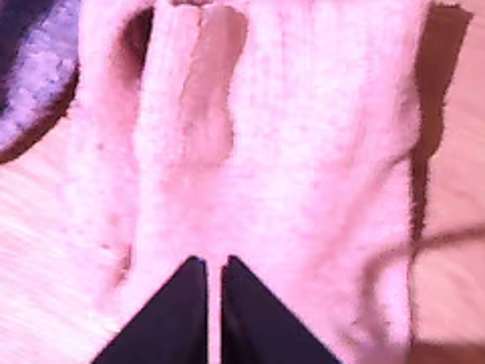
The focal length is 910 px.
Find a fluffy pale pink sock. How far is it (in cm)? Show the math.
Pixel: (258, 137)
Opposite edges: (77, 137), (408, 157)
Apparent size = sqrt((408 - 77)^2 + (157 - 137)^2) = 332 px
Actual size: about 10.2 cm
Depth = focal length * actual size / apparent size = 910 * 10.2 / 332 = 28.0 cm
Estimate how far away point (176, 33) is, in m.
0.27
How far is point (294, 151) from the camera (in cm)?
28.0
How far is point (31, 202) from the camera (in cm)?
32.6
